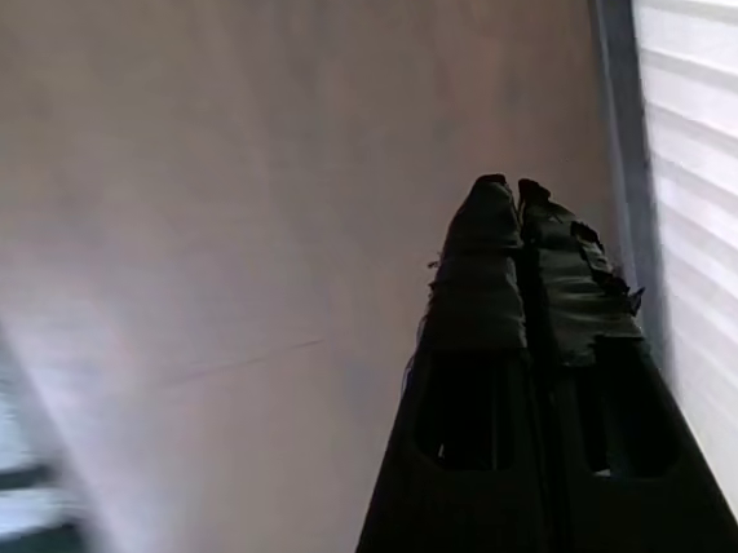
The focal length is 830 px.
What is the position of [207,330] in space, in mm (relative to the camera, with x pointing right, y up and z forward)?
(-116, -38, 613)

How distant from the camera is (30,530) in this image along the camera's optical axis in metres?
0.650

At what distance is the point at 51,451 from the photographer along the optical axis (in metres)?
0.628

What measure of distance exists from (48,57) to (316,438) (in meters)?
0.340

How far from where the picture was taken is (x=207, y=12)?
0.528 m

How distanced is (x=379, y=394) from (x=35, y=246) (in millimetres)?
274

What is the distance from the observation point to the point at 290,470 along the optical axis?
26.67 inches

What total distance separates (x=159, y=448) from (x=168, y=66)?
28.7cm

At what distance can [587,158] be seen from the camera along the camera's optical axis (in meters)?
0.614

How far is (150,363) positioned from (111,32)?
233mm

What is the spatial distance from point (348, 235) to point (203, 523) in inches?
10.49

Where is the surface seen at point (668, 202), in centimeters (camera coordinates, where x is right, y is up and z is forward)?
(17.3, 4.3, 46.4)

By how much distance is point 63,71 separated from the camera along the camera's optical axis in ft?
1.734

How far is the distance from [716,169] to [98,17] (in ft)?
1.231

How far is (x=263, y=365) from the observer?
63.3cm

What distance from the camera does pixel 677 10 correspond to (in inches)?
15.59

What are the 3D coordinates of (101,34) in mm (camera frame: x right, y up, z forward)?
(-165, 150, 523)

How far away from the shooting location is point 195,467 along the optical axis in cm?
65.6
